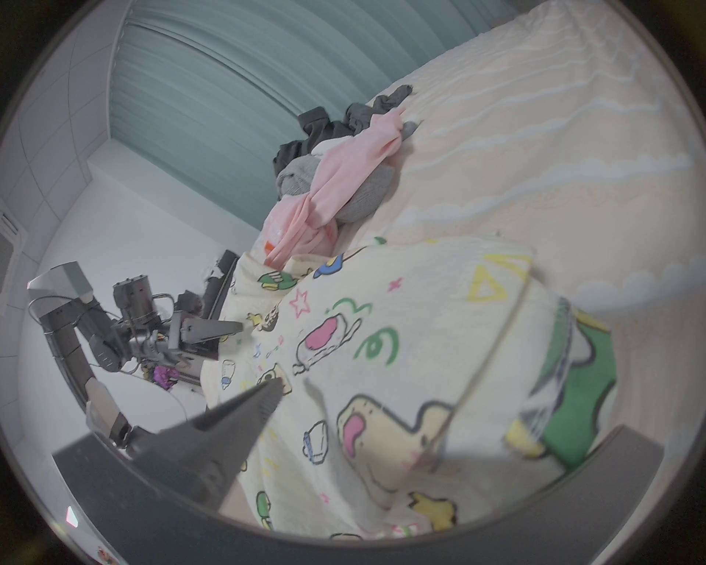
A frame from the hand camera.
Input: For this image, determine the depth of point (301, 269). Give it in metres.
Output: Looks like 0.186 m.
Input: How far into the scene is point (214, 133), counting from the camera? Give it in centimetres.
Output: I'd say 118.1 cm.
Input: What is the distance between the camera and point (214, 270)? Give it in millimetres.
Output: Maybe 1936 mm.
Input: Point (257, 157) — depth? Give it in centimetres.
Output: That's 143.6 cm.
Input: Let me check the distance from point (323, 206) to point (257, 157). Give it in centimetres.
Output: Looks like 184.2 cm.
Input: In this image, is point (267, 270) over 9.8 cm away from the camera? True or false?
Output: true
